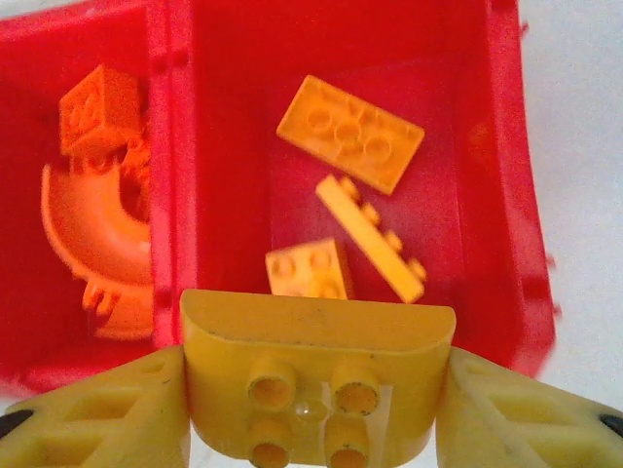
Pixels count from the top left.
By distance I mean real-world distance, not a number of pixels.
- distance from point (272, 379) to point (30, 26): 181 millimetres
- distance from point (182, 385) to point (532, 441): 66 millimetres
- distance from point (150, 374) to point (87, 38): 156 millimetres
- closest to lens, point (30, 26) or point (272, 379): Point (272, 379)
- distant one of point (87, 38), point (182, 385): Point (87, 38)
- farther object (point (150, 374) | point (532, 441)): Point (150, 374)
